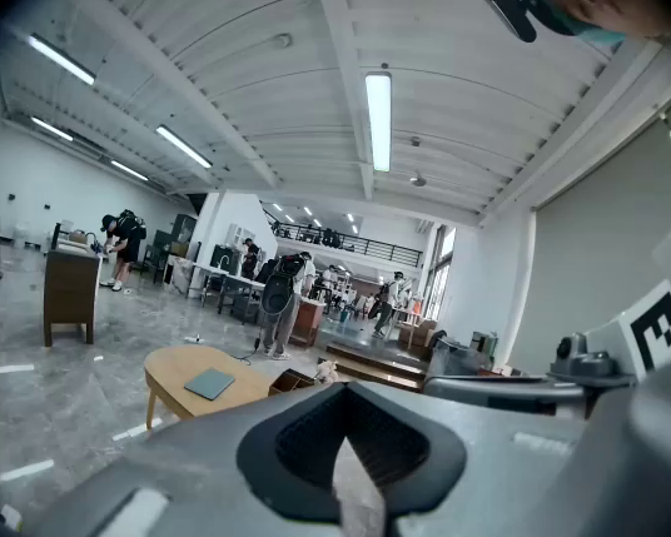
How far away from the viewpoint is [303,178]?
335.6 centimetres

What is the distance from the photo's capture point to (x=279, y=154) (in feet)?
9.087

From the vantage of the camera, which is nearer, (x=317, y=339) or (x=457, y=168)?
(x=457, y=168)

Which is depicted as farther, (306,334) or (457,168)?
(306,334)

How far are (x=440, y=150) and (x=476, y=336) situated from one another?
2237mm

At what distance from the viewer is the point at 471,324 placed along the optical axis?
7.175ft

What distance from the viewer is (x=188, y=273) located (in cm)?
360.3

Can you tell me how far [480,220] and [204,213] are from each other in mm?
5727

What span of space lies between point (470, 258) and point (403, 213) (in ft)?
4.575

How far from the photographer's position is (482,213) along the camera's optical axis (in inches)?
95.86

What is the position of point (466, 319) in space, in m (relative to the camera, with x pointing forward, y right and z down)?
(2.398, 1.955, 0.736)

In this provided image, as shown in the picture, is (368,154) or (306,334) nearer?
(368,154)

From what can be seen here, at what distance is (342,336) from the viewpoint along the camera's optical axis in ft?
10.385

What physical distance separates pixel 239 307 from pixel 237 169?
2.739 m

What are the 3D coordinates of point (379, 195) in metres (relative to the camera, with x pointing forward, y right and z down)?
(3.042, 0.735, -1.227)

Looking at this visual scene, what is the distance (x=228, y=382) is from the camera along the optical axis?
2.380 feet

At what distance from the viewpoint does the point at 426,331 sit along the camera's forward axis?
3.545m
